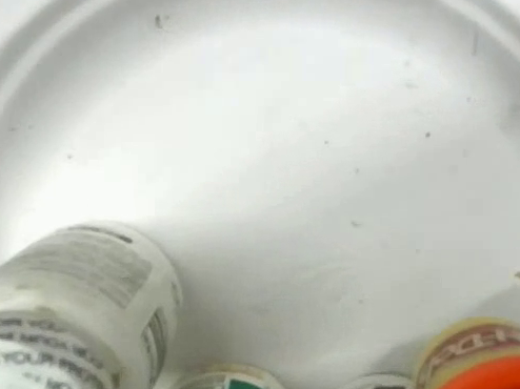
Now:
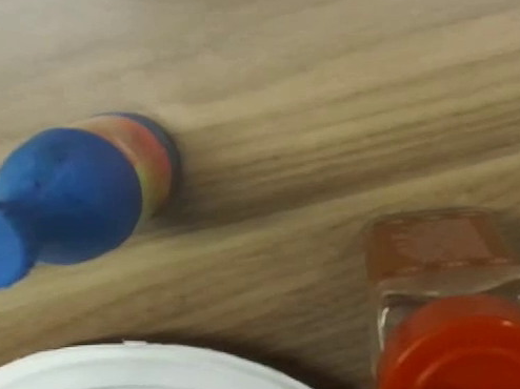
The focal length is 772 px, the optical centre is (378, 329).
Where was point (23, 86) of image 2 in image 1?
out of view
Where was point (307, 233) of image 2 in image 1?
out of view
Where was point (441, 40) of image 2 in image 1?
out of view
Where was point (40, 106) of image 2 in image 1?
out of view
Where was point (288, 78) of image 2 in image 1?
out of view
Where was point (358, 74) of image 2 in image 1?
out of view
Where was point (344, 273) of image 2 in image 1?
out of view
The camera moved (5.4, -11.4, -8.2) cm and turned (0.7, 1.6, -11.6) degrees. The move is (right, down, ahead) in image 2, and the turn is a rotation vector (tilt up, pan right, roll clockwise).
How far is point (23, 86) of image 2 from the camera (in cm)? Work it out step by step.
In image 1: out of view, so can't triangulate
Depth ~ 24.1 cm
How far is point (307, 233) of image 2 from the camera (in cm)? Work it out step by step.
In image 1: out of view, so can't triangulate
Depth ~ 26.1 cm
